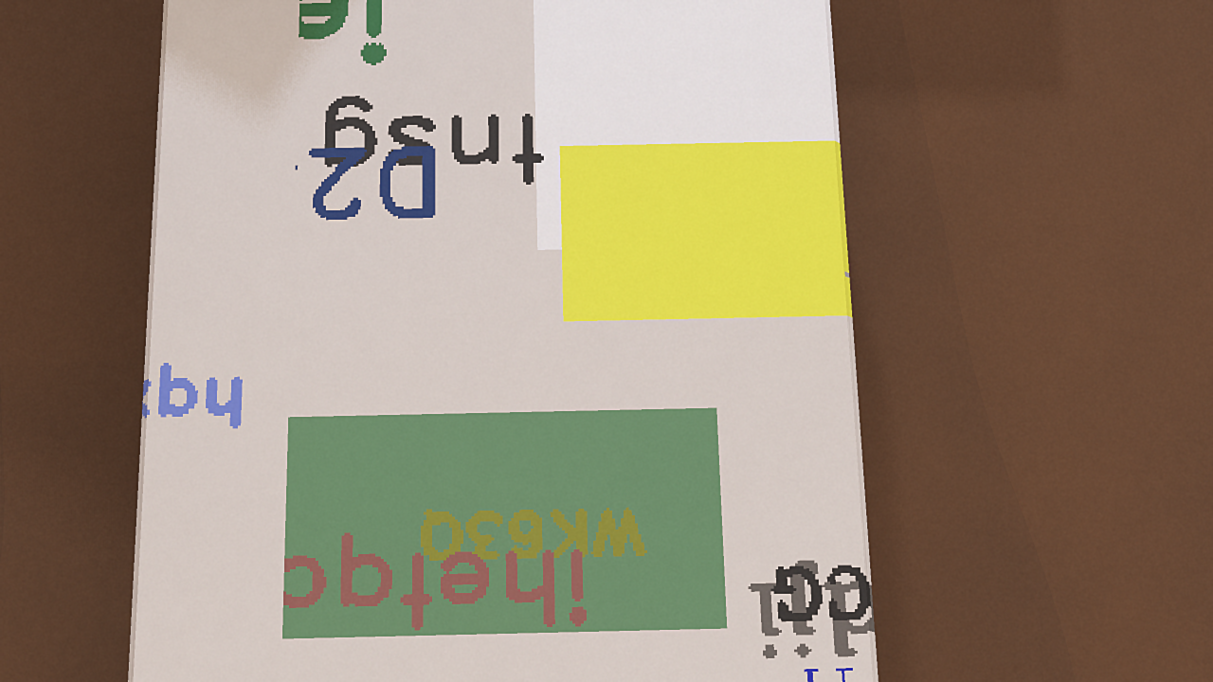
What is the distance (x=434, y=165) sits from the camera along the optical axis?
31.4cm

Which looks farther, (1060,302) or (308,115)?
(1060,302)

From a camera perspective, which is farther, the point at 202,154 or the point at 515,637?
the point at 202,154

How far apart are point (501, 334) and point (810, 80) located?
5.8 cm

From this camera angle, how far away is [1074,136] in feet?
1.185

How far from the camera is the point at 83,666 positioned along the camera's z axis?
0.328 m

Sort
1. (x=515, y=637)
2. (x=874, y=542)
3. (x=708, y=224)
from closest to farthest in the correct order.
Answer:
(x=515, y=637) → (x=708, y=224) → (x=874, y=542)

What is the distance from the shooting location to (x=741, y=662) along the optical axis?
289 mm

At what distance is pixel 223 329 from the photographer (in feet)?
1.001

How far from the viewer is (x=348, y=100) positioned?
31.8 centimetres

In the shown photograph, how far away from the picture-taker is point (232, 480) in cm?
29.7

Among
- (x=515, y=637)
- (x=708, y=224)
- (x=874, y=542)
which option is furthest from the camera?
(x=874, y=542)

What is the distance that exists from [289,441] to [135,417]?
0.052m

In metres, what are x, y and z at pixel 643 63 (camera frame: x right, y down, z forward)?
(0.005, -0.039, 0.320)

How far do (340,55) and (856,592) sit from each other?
10.5cm

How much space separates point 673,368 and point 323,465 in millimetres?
48

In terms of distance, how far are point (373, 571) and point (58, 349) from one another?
81mm

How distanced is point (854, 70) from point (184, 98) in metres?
0.110

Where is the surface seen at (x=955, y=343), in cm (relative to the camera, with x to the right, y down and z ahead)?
(5.4, 0.0, 34.8)

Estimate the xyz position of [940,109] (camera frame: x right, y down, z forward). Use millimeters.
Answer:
(54, -37, 363)

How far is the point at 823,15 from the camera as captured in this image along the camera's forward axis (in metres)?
0.324

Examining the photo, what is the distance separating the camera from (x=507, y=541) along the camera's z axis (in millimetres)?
294

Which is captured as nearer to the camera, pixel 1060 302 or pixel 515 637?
pixel 515 637
